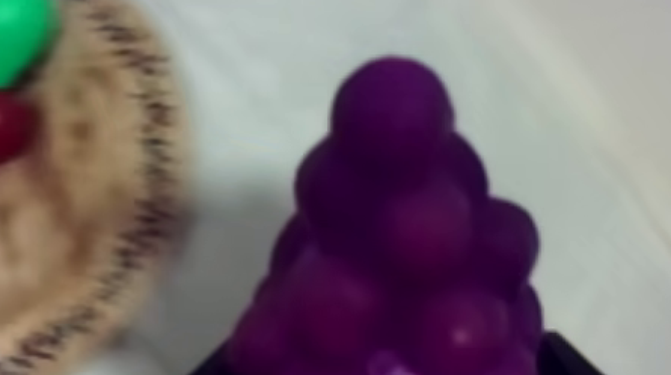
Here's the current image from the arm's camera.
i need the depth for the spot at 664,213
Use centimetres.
About 45.2 cm.
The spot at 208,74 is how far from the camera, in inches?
About 15.1 in.
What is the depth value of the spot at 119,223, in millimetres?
About 339 mm.
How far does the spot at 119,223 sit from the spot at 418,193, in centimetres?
About 28.4 cm.
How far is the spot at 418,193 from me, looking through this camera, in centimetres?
About 9.5 cm.
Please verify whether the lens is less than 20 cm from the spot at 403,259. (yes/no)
Yes.
